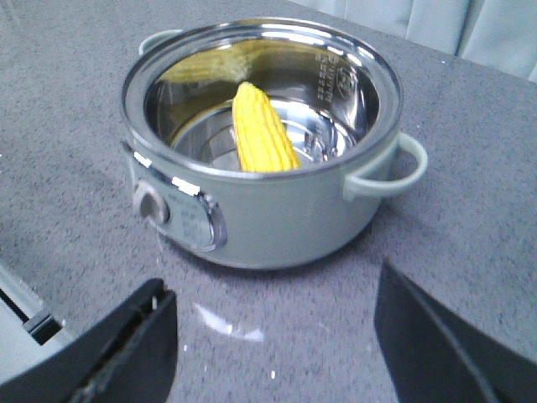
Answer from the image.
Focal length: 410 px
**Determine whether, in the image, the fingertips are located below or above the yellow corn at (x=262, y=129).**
Below.

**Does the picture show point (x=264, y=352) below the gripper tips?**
Yes.

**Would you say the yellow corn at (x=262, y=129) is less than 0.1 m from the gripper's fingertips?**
No.

